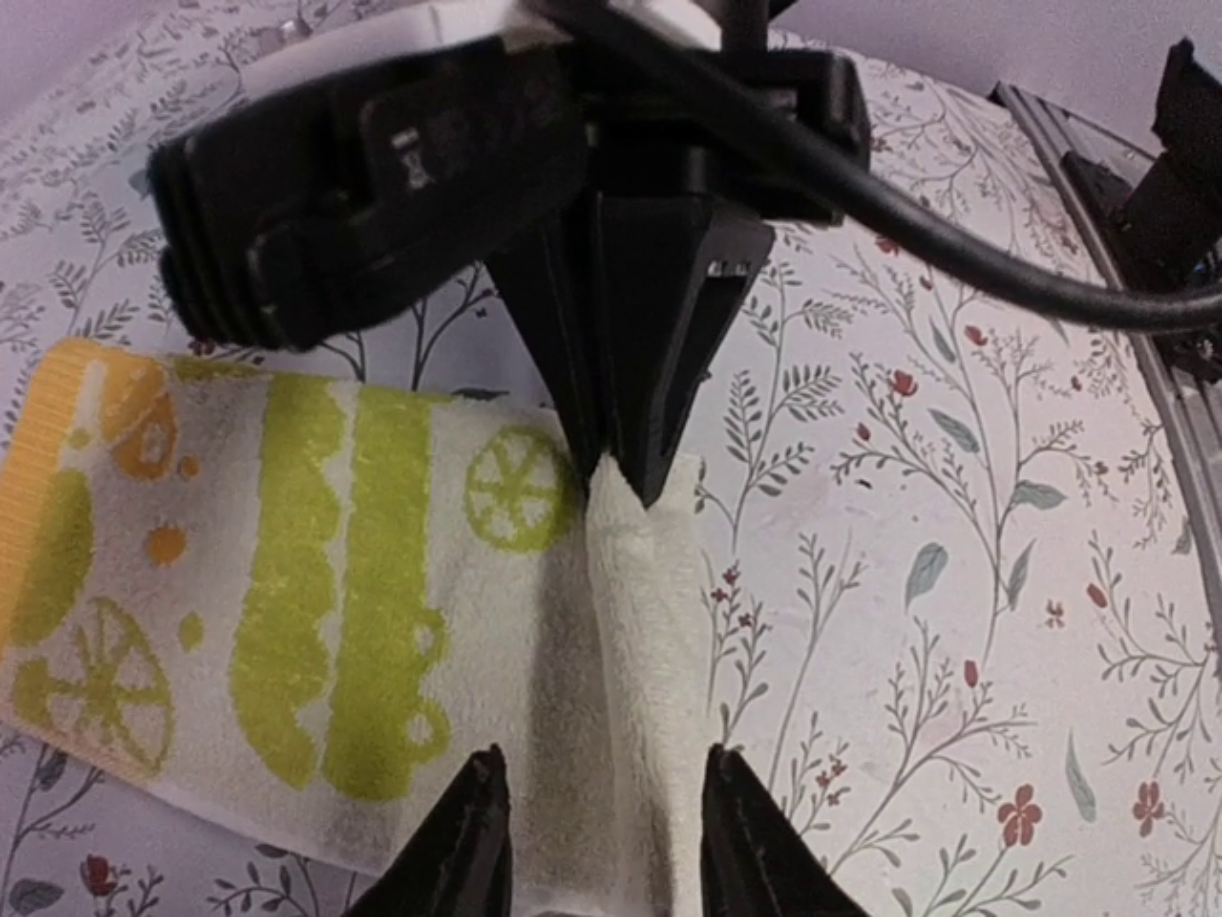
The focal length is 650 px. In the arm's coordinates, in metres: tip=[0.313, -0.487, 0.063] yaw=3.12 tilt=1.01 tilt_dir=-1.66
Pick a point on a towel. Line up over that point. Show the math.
Towel: at (291, 593)
Where the gripper would land: (584, 789)
Gap right in the image ~ -0.074 m
Gap up in the image ~ 0.041 m
Image right, in the arm's axes = (cos(yaw), sin(yaw)) = (cos(3.12), sin(3.12)) = (-1.000, 0.022)
Image up, in the arm's axes = (-sin(yaw), cos(yaw)) = (-0.022, -1.000)
Move = gap right * image right + gap up * image up = -0.074 * (-1.000, 0.022) + 0.041 * (-0.022, -1.000) = (0.073, -0.043) m
New position = tip + move = (0.313, -0.487) + (0.073, -0.043) = (0.386, -0.530) m
Distance to move = sqrt(0.073**2 + (-0.043)**2) = 0.085 m
Lined up to begin with (within 0.02 m)? 0.085 >= 0.02, so no
